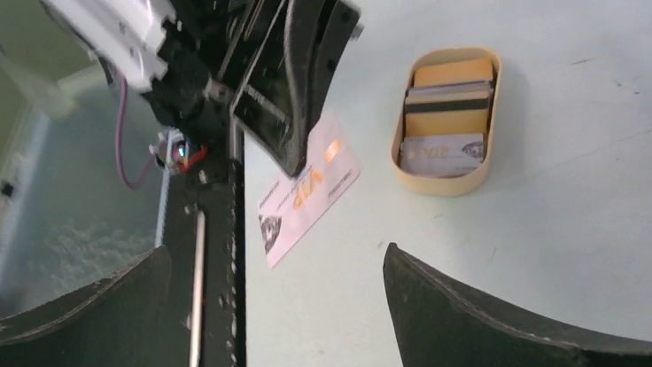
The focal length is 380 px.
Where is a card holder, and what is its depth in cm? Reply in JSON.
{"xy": [457, 114], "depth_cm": 43.2}
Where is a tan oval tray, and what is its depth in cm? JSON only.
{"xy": [449, 186], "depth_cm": 40.1}
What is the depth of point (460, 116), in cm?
43.2
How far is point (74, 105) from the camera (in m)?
0.84
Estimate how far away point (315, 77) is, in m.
0.24
